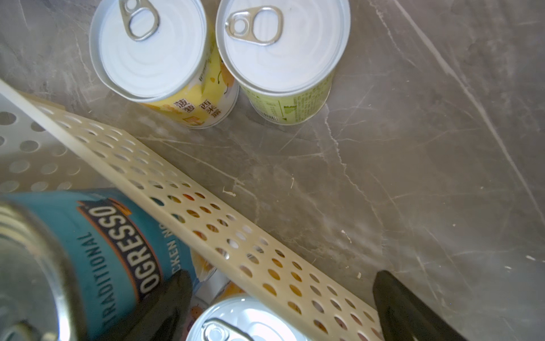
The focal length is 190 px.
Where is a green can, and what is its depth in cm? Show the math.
Position in the image: (281, 47)
Opposite edges: (224, 62), (337, 62)
Apparent size = 337 - 224 = 113 px
True size ≈ 6.4 cm
Distance from the camera = focal length * true size / apparent size = 190 * 6.4 / 113 = 10.8 cm
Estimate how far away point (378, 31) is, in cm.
16.2
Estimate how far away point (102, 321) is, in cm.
6.2
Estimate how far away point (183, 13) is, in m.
0.113
